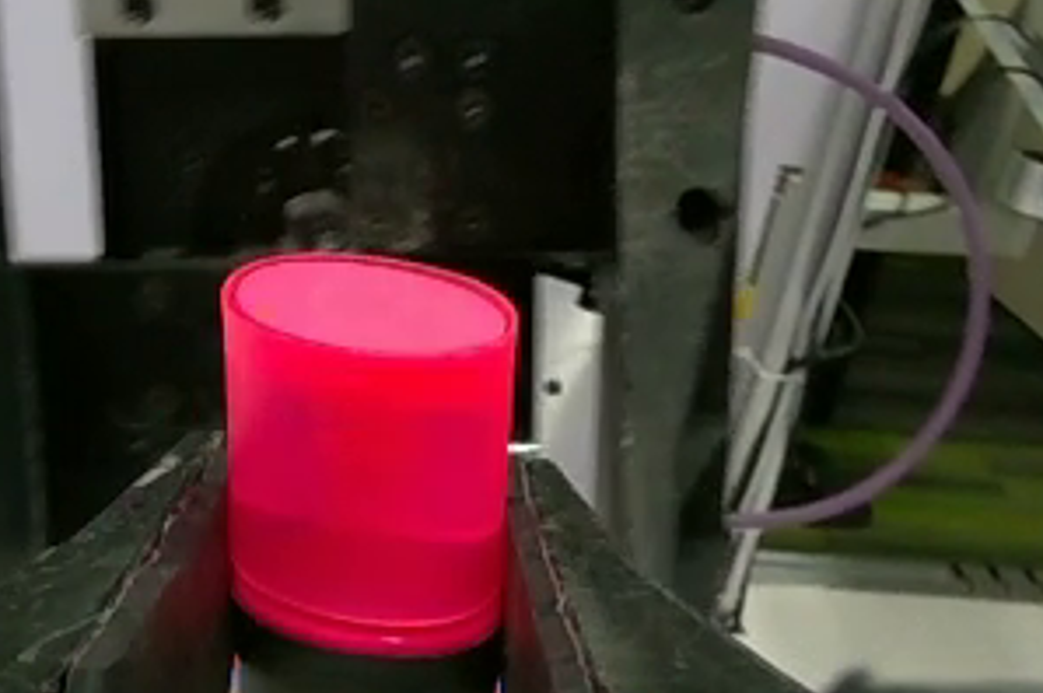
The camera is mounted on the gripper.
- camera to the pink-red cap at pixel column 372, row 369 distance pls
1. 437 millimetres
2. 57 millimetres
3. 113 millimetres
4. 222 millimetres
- 3
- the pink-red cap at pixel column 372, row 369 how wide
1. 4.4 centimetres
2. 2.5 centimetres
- 2
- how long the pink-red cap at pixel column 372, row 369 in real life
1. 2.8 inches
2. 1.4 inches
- 2
